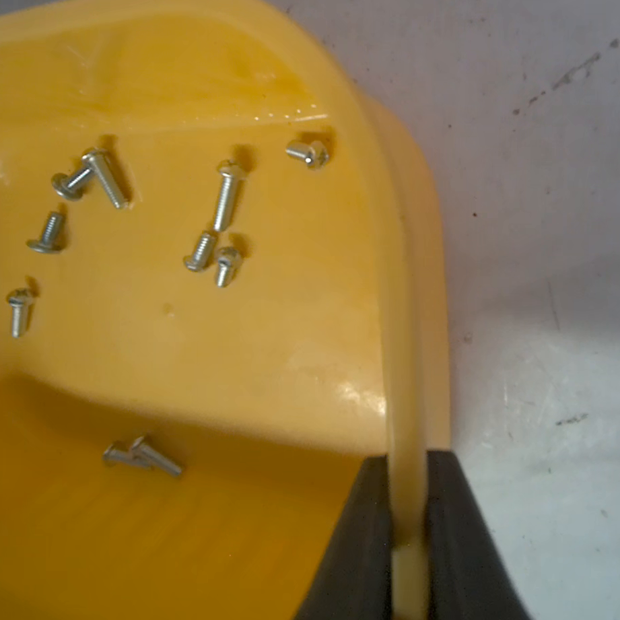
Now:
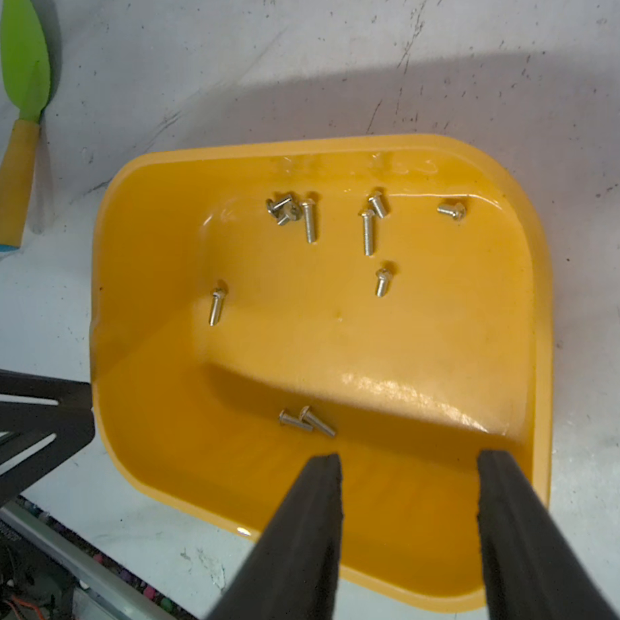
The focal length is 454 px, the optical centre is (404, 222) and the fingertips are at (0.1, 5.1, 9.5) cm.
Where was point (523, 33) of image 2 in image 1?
out of view
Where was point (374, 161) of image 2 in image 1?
[152, 61]
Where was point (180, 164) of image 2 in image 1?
out of view
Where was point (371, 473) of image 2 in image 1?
[225, 529]
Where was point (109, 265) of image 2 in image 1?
out of view
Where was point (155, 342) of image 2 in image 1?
out of view
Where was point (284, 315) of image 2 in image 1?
[105, 313]
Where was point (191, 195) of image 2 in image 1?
out of view
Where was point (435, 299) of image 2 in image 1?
[297, 280]
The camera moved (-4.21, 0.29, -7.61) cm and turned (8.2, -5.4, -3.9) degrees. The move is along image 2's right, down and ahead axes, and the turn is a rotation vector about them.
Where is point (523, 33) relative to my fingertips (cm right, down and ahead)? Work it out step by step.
Same point in image 1: out of view, so can't triangulate
Depth by eye: about 21.9 cm
Right of the camera: about 5.8 cm
Down from the camera: about -8.5 cm
From the fingertips = (right, down, depth) - fingertips = (5.8, -8.5, 21.9) - (0.1, 5.1, 9.5) = (5.7, -13.6, 12.4) cm
Between the fingers? no
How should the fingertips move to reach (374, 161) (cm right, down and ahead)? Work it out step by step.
Same point in image 1: (152, 61)
Lens distortion: small
With the camera's turn undone = (152, 61) rotated by (-8.2, 5.4, 3.9) degrees = (222, 123)
Parallax in x = 222 - 374 = -152 px
Pixels from centre = 222 - 404 = -182 px
Depth = (focal length * move right - pixels from centre * move ahead) / parallax = (454 * (-4.21) - (-182) * (-7.61)) / (-152) = (-1911.34 - 1385.02) / (-152) = -3296.36 / (-152) = 21.7 cm
Right of the camera: about -1.4 cm
Down from the camera: about -2.7 cm
From the fingertips = (right, down, depth) - fingertips = (-1.4, -2.7, 21.7) - (0.1, 5.1, 9.5) = (-1.5, -7.8, 12.2) cm
Between the fingers? no
